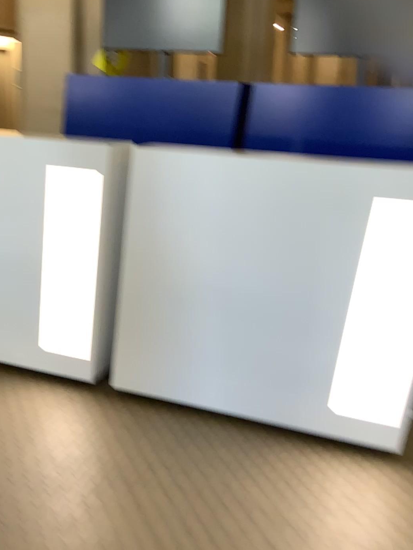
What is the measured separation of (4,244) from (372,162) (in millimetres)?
1729

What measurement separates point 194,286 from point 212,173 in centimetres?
49

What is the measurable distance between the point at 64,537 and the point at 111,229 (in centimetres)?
122

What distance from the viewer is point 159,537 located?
2.08 meters

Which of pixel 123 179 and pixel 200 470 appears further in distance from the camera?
pixel 123 179

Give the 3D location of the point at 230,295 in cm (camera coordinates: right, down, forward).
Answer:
(10, 8, 261)

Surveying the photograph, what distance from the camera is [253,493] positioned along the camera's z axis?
2330 millimetres

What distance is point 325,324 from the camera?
2.50 metres

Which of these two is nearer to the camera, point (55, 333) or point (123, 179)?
point (123, 179)

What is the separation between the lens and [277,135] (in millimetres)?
3969

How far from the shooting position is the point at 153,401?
2920 mm

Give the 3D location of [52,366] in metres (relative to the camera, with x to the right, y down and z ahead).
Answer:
(-0.74, 0.44, 3.06)

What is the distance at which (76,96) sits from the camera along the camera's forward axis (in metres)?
4.45

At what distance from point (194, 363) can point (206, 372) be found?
0.06 metres

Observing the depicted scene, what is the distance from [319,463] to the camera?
2.54 m

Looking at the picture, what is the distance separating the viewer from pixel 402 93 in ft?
12.1

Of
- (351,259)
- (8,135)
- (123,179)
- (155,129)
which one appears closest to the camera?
(351,259)

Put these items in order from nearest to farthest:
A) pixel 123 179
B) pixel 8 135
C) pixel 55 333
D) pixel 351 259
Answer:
pixel 351 259 < pixel 123 179 < pixel 8 135 < pixel 55 333

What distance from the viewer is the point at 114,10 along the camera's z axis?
445cm

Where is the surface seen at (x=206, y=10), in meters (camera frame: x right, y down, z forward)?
(0.00, -1.79, 4.21)

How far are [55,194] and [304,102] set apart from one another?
181 centimetres

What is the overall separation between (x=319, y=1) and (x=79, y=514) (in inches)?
128
